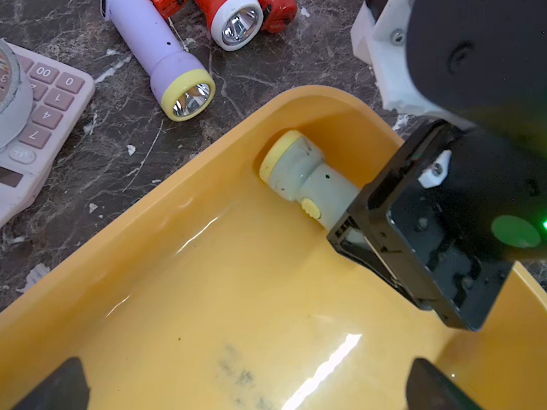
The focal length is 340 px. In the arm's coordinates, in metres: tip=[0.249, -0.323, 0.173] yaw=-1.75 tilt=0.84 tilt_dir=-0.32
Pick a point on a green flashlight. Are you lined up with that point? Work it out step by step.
Green flashlight: pixel (298, 175)
Going straight down, the gripper lands at: (214, 339)
Error right in the image ≈ 0.055 m
Error up in the image ≈ 0.102 m
Image right, in the arm's axes = (cos(yaw), sin(yaw)) = (cos(-1.75), sin(-1.75)) = (-0.178, -0.984)
Image up, in the arm's axes = (-sin(yaw), cos(yaw)) = (0.984, -0.178)
Move = error right × image right + error up × image up = 0.055 × (-0.178, -0.984) + 0.102 × (0.984, -0.178) = (0.091, -0.072) m
New position = tip + move = (0.249, -0.323) + (0.091, -0.072) = (0.340, -0.395) m
Distance to move = √(0.091² + (-0.072)²) = 0.116 m
Lined up (within 0.02 m)? 0.116 ≥ 0.02, so no
